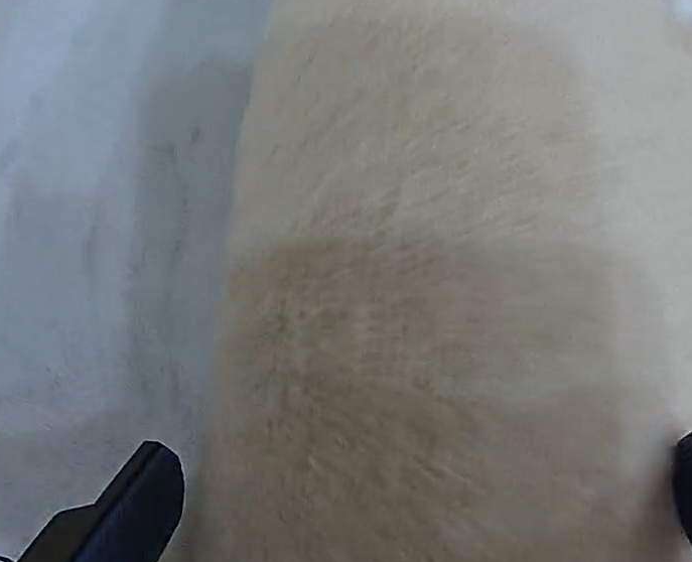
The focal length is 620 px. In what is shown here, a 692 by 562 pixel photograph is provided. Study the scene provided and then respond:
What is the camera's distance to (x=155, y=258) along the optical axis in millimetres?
132

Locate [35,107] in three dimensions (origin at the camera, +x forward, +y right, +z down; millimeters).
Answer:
(123, -71, -38)

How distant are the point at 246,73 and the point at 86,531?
112 millimetres

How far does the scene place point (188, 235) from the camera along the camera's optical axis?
0.136 m

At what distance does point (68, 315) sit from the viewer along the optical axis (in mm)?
121

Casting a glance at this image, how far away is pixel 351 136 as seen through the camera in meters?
0.110

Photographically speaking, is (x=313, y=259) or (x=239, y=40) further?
(x=239, y=40)

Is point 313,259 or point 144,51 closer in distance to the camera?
point 313,259

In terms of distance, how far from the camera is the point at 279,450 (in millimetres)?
100

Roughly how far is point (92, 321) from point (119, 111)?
0.157 ft

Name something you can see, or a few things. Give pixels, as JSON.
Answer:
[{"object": "beige garment", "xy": [474, 313]}]

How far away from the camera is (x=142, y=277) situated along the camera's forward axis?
130 mm

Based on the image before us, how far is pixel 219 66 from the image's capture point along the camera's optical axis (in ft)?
0.477

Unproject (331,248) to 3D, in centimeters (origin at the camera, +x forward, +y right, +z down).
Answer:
(10.6, -0.2, -0.6)

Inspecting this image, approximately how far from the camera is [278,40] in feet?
0.403

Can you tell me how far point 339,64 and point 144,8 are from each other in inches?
2.40

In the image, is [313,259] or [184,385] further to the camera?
[184,385]
